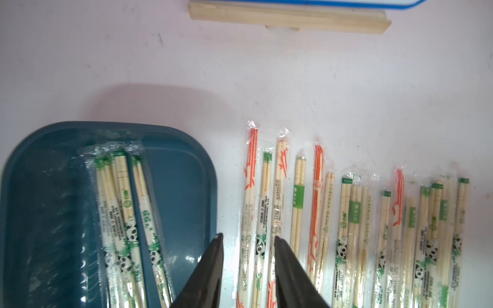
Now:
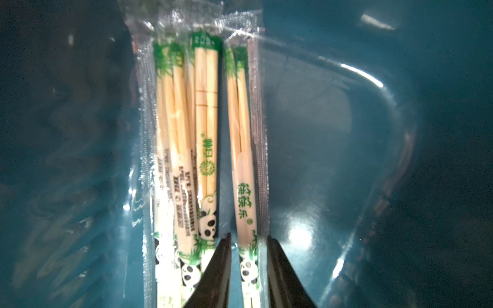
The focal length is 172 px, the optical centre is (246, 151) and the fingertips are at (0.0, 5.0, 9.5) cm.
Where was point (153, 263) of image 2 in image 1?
[104, 267]
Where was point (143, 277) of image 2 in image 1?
[98, 279]
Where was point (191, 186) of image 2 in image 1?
[119, 214]
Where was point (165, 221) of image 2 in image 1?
[108, 238]
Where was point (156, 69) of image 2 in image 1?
[97, 168]
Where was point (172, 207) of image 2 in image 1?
[110, 228]
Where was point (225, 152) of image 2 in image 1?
[133, 195]
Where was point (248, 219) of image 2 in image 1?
[150, 228]
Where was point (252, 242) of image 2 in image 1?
[153, 240]
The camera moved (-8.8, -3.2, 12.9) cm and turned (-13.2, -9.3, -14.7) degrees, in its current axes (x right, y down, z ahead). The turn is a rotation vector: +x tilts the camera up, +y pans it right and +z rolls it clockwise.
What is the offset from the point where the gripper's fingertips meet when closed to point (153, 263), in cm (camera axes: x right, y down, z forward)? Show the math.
Same point in image 1: (104, 267)
Lens distortion: small
Corrected for the turn = (104, 267) rotated by (13.2, 9.3, 14.7) degrees = (140, 180)
Parallax in y = 180 - 263 = -83 px
Pixels from centre = 180 - 151 = 29 px
Depth = (focal length * move down - pixels from centre * move ahead) / parallax = (172 * (-3.2) - 29 * 12.9) / (-83) = (-550.4 - 374.1) / (-83) = -924.5 / (-83) = 11.1 cm
Right of the camera ~ -6.0 cm
Down from the camera ~ 6.8 cm
From the fingertips = (right, down, depth) - fingertips = (-6.0, 6.8, 11.1) - (0.0, 5.0, 9.5) = (-6.0, 1.8, 1.6) cm
Between the fingers? no
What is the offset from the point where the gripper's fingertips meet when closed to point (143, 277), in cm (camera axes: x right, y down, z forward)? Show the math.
Same point in image 1: (98, 279)
Lens distortion: small
Corrected for the turn = (98, 279) rotated by (13.2, 9.3, 14.7) degrees = (135, 187)
Parallax in y = 187 - 277 = -90 px
Pixels from centre = 187 - 151 = 36 px
Depth = (focal length * move down - pixels from centre * move ahead) / parallax = (172 * (-3.2) - 36 * 12.9) / (-90) = (-550.4 - 464.4) / (-90) = -1014.8 / (-90) = 11.3 cm
Right of the camera ~ -6.8 cm
Down from the camera ~ 7.8 cm
From the fingertips = (right, down, depth) - fingertips = (-6.8, 7.8, 11.3) - (0.0, 5.0, 9.5) = (-6.8, 2.8, 1.8) cm
Between the fingers? no
